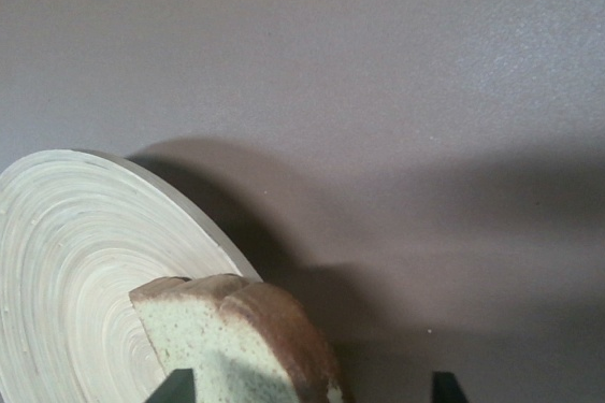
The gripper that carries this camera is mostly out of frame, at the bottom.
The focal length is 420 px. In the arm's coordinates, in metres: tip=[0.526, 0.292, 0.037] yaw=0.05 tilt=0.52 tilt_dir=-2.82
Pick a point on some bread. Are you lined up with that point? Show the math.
Bread: at (253, 393)
Going straight down, the gripper lands at: (318, 384)
Offset right in the picture ≈ -0.015 m
Offset up in the picture ≈ 0.004 m
Picture right, in the arm's axes = (cos(yaw), sin(yaw)) = (cos(0.05), sin(0.05)) = (0.999, 0.050)
Picture up, in the arm's axes = (-sin(yaw), cos(yaw)) = (-0.050, 0.999)
Move = offset right × picture right + offset up × picture up = -0.015 × (0.999, 0.050) + 0.004 × (-0.050, 0.999) = (-0.015, 0.003) m
New position = tip + move = (0.526, 0.292) + (-0.015, 0.003) = (0.511, 0.295) m
Length of the move = √((-0.015)² + 0.003²) = 0.015 m
Lined up (within 0.02 m)? 0.015 < 0.02, so yes
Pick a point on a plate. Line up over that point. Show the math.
Plate: at (74, 275)
Going straight down, the gripper lands at: (318, 384)
Offset right in the picture ≈ -0.207 m
Offset up in the picture ≈ 0.003 m
Picture right, in the arm's axes = (cos(yaw), sin(yaw)) = (cos(0.05), sin(0.05)) = (0.999, 0.050)
Picture up, in the arm's axes = (-sin(yaw), cos(yaw)) = (-0.050, 0.999)
Move = offset right × picture right + offset up × picture up = -0.207 × (0.999, 0.050) + 0.003 × (-0.050, 0.999) = (-0.207, -0.007) m
New position = tip + move = (0.526, 0.292) + (-0.207, -0.007) = (0.319, 0.285) m
Length of the move = √((-0.207)² + (-0.007)²) = 0.207 m
Lined up already (within 0.02 m)? 0.207 ≥ 0.02, so no
